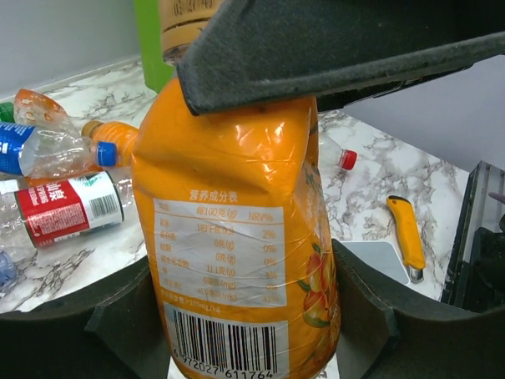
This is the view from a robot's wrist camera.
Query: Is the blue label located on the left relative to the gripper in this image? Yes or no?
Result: Yes
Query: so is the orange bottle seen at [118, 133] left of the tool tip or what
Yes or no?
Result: Yes
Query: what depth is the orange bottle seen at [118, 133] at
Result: Looks like 16.8 in.
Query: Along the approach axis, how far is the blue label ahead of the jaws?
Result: Approx. 8.4 in.
